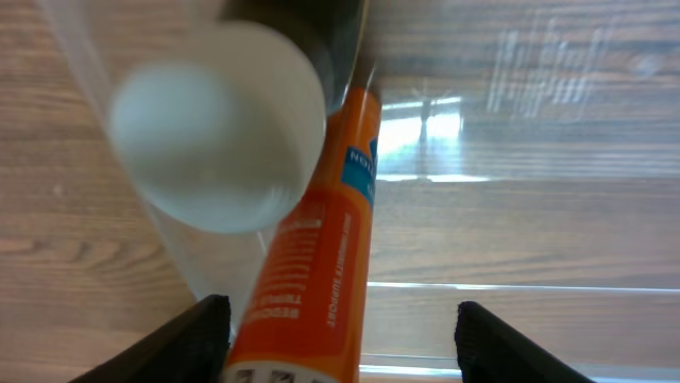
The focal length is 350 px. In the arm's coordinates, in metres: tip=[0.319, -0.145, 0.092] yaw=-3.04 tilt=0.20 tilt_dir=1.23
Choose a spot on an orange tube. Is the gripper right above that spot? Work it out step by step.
Orange tube: at (299, 342)
Going straight down, the gripper lands at: (357, 142)
Error right in the image ≈ -0.005 m
Error up in the image ≈ 0.019 m, after correcting for the viewing angle (in raw pixels, the point is below the landing spot)
Image right, in the arm's axes = (cos(yaw), sin(yaw)) = (cos(-3.04), sin(-3.04)) = (-0.995, -0.101)
Image up, in the arm's axes = (-sin(yaw), cos(yaw)) = (0.101, -0.995)
Move = error right × image right + error up × image up = -0.005 × (-0.995, -0.101) + 0.019 × (0.101, -0.995) = (0.007, -0.018) m
Target = tip + move = (0.319, -0.145) + (0.007, -0.018) = (0.326, -0.163) m
Length of the move = √(0.007² + (-0.018)²) = 0.019 m
Lined up (within 0.02 m)? 0.019 < 0.02, so yes
